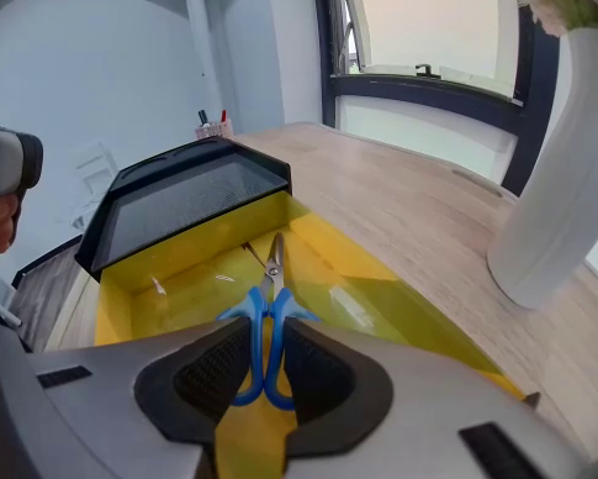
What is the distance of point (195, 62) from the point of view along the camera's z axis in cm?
103.0

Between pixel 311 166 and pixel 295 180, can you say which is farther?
pixel 311 166

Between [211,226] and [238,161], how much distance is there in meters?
0.127

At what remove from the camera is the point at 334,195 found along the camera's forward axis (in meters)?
0.275

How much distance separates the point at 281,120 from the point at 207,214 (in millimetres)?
923

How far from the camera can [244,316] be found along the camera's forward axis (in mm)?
107

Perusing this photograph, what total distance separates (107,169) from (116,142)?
0.262 meters

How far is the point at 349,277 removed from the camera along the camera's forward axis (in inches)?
6.25

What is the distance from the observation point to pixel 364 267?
14.0 centimetres

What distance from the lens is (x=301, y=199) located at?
0.884ft

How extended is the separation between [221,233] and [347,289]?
0.407ft

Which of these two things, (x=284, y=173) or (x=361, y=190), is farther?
(x=361, y=190)

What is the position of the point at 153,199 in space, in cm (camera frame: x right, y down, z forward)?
(-17.0, -4.6, 17.5)

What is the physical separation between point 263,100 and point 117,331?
121.0 cm

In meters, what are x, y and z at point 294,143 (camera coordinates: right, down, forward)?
(-0.008, -0.264, 0.481)

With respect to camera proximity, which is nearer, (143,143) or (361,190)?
(361,190)

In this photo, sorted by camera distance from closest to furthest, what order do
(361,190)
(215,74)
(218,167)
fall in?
(218,167), (361,190), (215,74)

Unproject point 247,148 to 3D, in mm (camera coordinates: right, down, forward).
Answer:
(-66, -120, 223)

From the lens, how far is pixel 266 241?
196mm

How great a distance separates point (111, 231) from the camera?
5.31 inches

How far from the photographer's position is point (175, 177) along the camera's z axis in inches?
8.38

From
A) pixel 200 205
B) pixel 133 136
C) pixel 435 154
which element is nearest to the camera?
pixel 200 205

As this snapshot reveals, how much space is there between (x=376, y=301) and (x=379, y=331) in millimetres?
23
